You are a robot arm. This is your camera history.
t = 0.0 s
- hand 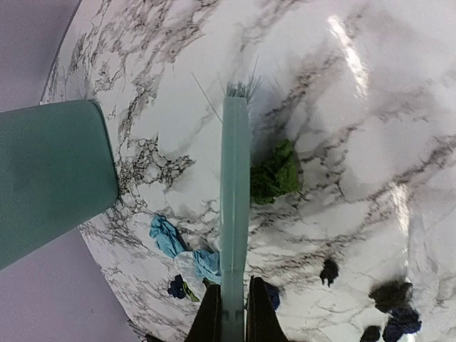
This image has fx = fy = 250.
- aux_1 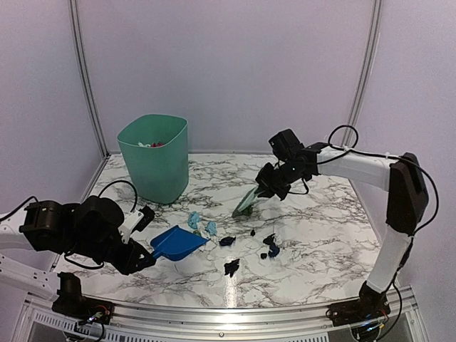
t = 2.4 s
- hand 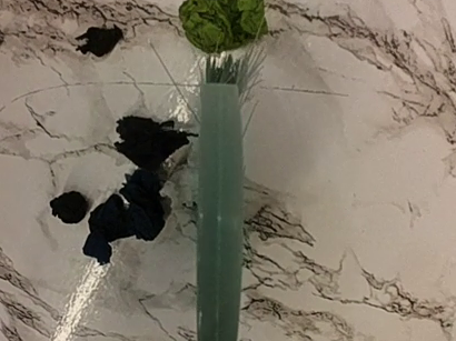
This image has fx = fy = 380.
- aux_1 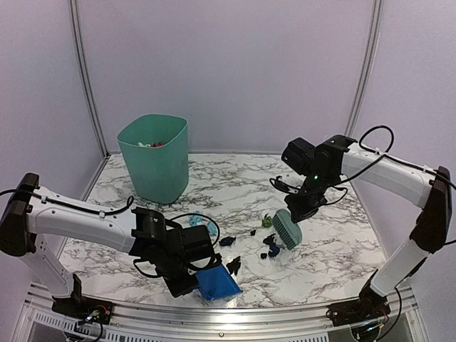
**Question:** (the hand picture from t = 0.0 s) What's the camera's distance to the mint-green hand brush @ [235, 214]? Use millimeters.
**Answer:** 91 mm

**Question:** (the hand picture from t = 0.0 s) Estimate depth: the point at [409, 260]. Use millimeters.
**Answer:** 142 mm

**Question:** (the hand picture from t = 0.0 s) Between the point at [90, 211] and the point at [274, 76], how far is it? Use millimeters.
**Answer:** 303 mm

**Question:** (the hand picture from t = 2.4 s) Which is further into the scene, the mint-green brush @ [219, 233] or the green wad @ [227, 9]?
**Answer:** the green wad

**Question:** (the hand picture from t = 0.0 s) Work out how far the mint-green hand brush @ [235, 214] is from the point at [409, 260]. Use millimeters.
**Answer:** 158 mm

